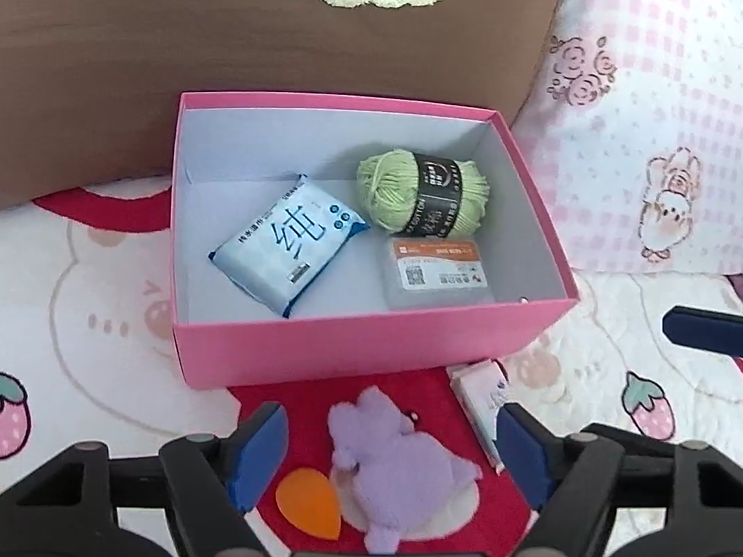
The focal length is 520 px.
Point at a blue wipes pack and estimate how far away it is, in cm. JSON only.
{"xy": [288, 244], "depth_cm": 42.4}
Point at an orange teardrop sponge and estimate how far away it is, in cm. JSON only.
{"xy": [309, 501], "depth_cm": 32.4}
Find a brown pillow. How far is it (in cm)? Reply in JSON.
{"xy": [175, 27], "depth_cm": 33.7}
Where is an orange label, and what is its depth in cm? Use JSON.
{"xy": [437, 275], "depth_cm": 43.6}
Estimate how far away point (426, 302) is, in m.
0.435
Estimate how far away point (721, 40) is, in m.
0.451
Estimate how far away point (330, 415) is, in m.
0.356
